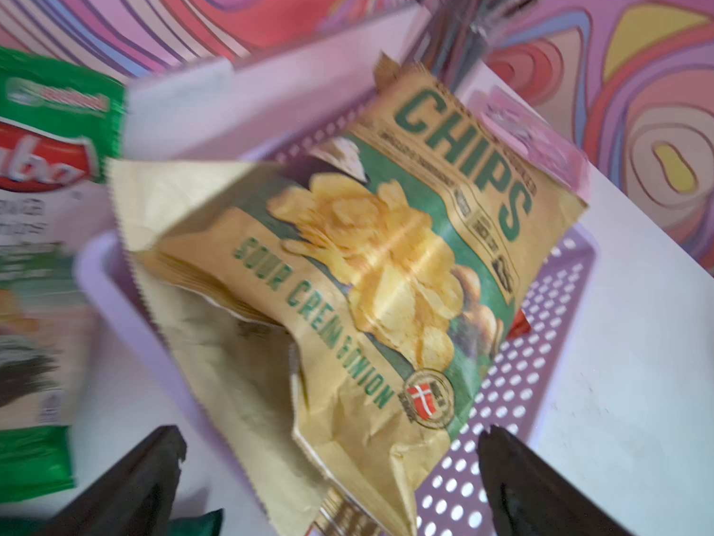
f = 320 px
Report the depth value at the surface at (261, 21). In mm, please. Around 380 mm
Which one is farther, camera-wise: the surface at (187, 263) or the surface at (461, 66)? The surface at (461, 66)
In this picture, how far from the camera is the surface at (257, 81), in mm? Around 361 mm
